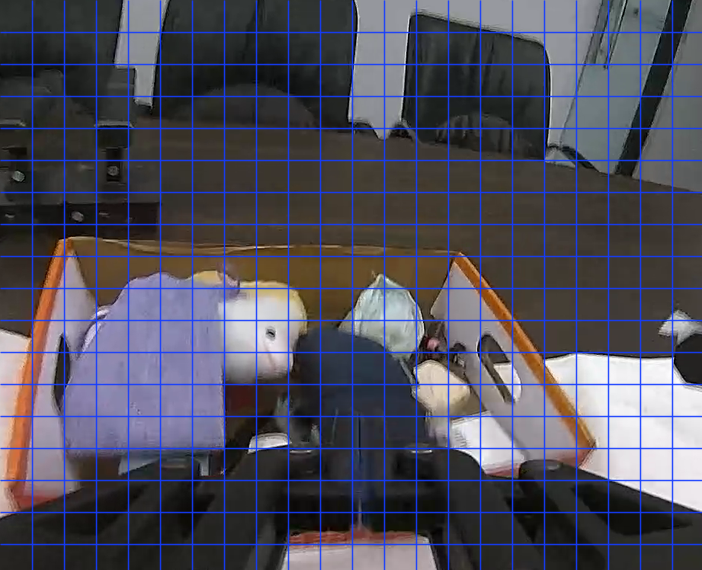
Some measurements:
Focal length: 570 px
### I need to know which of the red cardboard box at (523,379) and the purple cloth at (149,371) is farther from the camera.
The red cardboard box is deeper.

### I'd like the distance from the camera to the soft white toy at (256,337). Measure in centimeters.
Close to 32.4 cm.

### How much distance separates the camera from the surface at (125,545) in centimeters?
The surface at (125,545) sits about 6.6 cm away.

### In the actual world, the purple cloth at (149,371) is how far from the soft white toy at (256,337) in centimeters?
Looks like 6.4 cm.

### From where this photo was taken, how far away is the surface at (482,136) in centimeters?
Maybe 158.1 cm.

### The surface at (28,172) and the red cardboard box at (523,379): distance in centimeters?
roughly 48.3 cm

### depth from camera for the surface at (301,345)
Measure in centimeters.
Roughly 36.7 cm from the viewpoint.

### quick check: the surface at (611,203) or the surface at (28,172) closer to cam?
The surface at (28,172), by the look of it.

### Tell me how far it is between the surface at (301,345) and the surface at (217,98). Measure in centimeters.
It's about 104.7 cm.

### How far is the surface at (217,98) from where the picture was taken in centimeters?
Depth: 125.7 cm.

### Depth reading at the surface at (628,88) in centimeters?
Maybe 302.7 cm.

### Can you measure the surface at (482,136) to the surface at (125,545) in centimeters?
About 163.6 cm.

